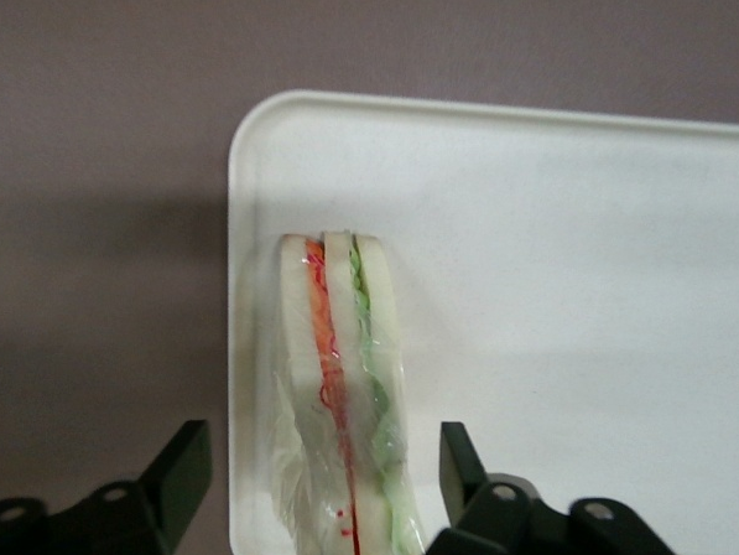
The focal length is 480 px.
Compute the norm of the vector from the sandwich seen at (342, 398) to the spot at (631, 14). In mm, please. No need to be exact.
My estimate is 221 mm.

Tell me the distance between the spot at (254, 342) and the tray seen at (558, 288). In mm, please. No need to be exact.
Close to 162 mm.

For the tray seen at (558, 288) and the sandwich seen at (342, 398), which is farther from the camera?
The tray is further away.

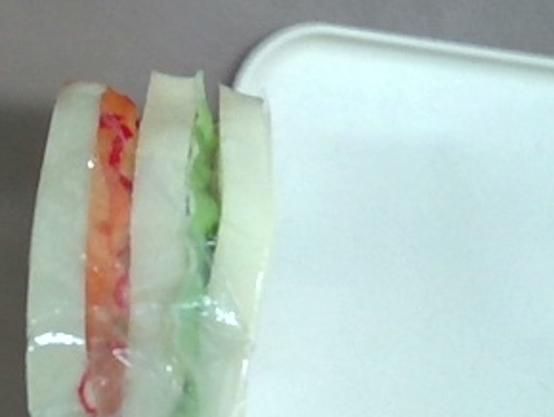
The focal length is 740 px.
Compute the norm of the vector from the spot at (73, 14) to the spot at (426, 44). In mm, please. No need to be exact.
My estimate is 148 mm.

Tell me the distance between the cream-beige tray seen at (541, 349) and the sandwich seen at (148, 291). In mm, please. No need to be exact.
Close to 273 mm.

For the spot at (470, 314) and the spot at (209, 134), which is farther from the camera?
The spot at (470, 314) is further away.

